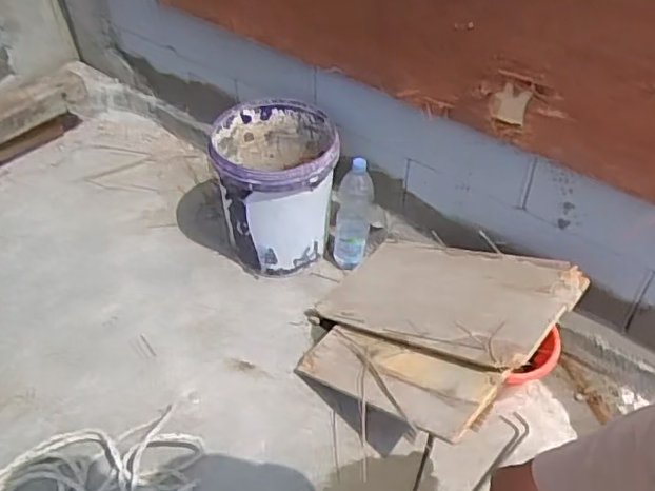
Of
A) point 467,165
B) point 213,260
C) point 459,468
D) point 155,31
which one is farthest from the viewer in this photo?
point 155,31

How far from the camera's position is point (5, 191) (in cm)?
176.0

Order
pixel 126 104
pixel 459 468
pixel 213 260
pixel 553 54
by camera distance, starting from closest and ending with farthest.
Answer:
pixel 553 54 → pixel 459 468 → pixel 213 260 → pixel 126 104

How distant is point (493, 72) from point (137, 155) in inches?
44.23

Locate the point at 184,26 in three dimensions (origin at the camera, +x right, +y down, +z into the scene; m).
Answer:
(-0.375, -0.575, 1.685)

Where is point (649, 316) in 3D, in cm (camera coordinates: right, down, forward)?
(65.2, 14.4, 129.8)

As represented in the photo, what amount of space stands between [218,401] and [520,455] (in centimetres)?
62.3

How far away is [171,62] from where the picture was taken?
72.24 inches

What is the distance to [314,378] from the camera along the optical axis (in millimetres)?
1350

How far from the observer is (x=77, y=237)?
1.673 m

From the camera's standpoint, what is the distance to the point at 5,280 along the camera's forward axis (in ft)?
5.060

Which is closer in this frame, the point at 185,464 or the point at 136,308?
the point at 185,464

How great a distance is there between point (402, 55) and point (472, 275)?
46.9 centimetres

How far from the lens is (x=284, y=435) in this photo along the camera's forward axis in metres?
1.301

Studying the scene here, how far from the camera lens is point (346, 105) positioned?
1.506 metres

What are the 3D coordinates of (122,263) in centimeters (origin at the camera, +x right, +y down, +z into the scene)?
(-52.3, 4.7, 163.8)

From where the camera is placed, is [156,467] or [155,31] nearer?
[156,467]

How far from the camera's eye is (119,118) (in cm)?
201.2

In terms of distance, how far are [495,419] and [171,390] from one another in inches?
27.05

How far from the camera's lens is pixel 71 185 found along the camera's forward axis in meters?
1.798

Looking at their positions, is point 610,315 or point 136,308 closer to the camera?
point 610,315

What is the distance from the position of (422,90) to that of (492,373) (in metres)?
0.575

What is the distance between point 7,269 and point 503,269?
1174 millimetres
